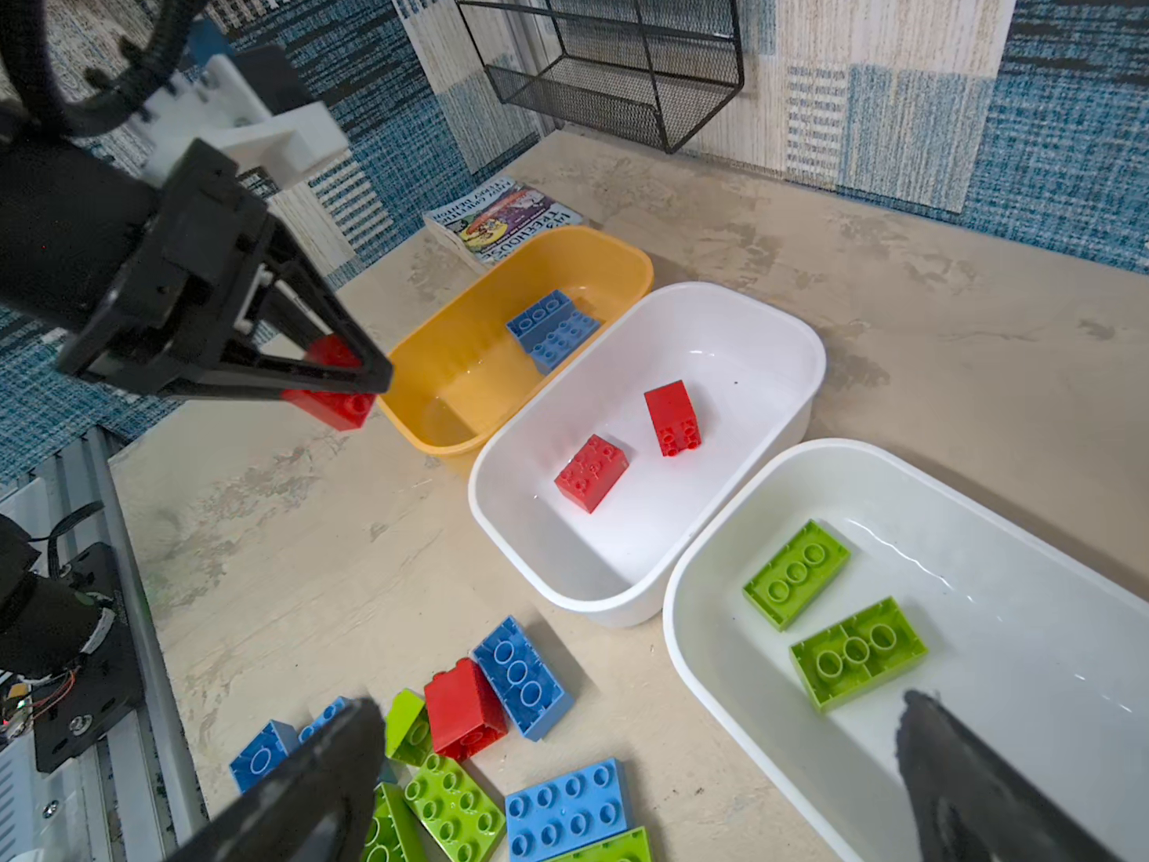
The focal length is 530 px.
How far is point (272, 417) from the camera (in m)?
0.566
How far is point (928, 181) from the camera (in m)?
0.513
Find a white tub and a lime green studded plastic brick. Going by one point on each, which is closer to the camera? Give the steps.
White tub: at (704, 336), depth ≈ 45.0 cm
Lime green studded plastic brick: at (871, 647), depth ≈ 28.7 cm
Comparison: 28.7 < 45.0
Closer to the camera: lime green studded plastic brick
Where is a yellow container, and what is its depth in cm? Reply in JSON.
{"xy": [469, 376], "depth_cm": 52.2}
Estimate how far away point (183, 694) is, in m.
0.396
